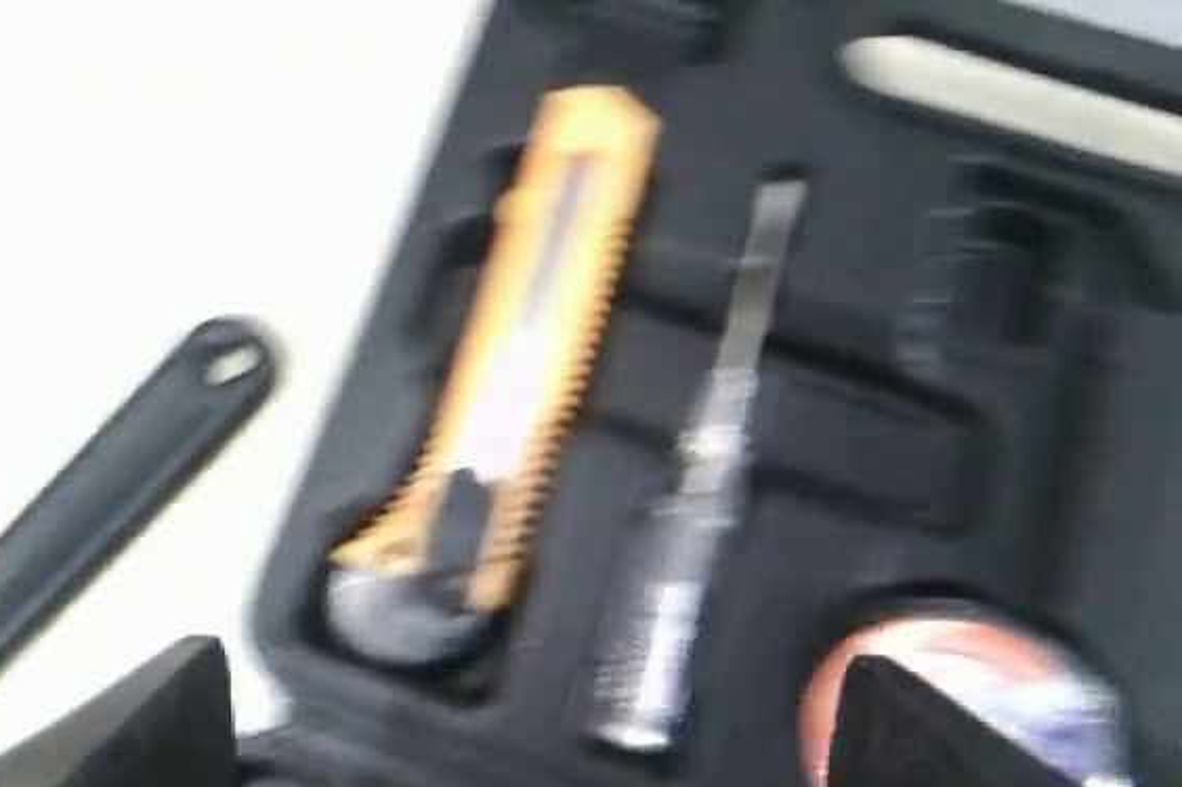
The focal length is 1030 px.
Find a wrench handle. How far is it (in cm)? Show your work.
Location: (70, 536)
Endpoints: (20, 516), (89, 583)
Apparent size = sqrt((89 - 20)^2 + (583 - 516)^2) = 96 px
Real size ≈ 2.3 cm
Depth = focal length * real size / apparent size = 1030 * 2.3 / 96 = 24.7 cm
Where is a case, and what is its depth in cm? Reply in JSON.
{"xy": [1015, 378], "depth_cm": 23.7}
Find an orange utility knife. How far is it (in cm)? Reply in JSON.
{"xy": [511, 357], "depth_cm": 23.3}
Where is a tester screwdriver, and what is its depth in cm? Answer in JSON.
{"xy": [689, 504], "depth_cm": 22.0}
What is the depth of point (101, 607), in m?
0.230
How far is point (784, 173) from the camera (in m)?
0.253
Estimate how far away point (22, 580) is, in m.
0.229
